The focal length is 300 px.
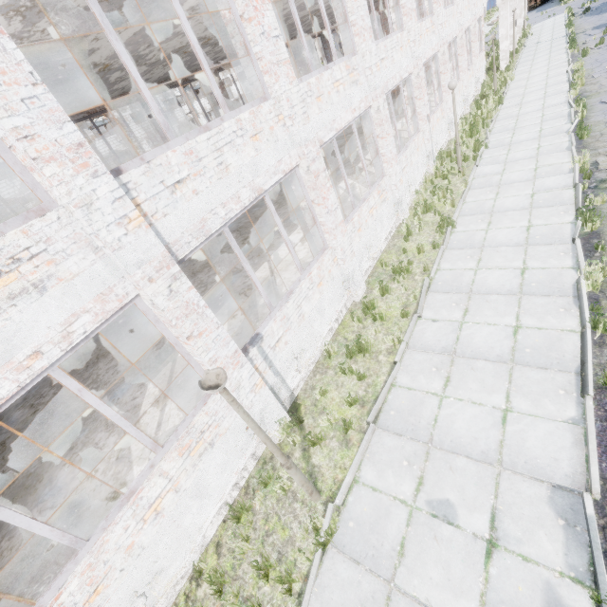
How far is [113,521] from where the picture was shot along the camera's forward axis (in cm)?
416

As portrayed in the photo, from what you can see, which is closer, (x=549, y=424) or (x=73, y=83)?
(x=549, y=424)

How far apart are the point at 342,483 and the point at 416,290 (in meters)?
5.19

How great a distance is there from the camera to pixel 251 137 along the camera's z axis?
5.60 metres

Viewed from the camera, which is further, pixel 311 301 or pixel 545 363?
pixel 311 301

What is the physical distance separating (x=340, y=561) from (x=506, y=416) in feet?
11.3

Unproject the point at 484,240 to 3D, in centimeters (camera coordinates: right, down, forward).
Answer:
(525, -183, 881)

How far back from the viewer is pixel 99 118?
29047 mm

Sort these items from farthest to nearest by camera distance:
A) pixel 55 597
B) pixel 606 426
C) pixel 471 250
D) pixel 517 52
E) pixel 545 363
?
pixel 517 52, pixel 471 250, pixel 545 363, pixel 606 426, pixel 55 597

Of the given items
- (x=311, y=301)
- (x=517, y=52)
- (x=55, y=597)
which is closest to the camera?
(x=55, y=597)

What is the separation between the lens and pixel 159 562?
15.2ft

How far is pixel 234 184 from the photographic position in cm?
535

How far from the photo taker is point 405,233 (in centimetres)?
1079

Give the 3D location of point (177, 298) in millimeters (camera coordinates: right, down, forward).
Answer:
(-1824, -76, 4406)

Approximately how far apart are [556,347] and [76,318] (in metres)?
7.67

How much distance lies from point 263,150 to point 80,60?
606cm

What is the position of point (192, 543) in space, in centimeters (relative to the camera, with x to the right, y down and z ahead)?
(-186, 400, 505)

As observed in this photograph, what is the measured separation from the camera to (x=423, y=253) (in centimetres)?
945

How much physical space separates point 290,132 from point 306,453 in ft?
21.5

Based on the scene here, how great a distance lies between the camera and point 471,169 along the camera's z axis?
1273 centimetres

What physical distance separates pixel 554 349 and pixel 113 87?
15999 mm

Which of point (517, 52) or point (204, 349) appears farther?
point (517, 52)

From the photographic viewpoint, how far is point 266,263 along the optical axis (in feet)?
34.2
